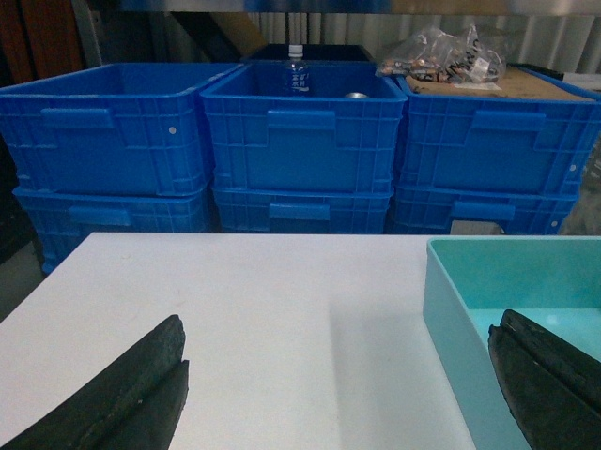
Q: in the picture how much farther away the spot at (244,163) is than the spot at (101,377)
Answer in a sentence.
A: The spot at (244,163) is more remote from the camera than the spot at (101,377) by 0.552 m.
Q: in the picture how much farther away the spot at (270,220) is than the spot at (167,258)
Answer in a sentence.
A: The spot at (270,220) is more remote from the camera than the spot at (167,258) by 0.111 m.
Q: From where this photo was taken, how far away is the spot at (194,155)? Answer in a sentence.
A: The distance from the camera to the spot at (194,155) is 0.607 m.
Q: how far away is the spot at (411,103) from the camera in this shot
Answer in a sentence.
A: The estimated depth of the spot at (411,103) from the camera is 0.604 m.
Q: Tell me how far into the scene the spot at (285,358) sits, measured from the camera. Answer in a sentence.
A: Measured from the camera, the spot at (285,358) is 0.404 m away.
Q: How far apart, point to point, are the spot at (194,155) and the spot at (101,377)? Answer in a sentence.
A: As the crow flies, the spot at (194,155) to the spot at (101,377) is 0.572 m.
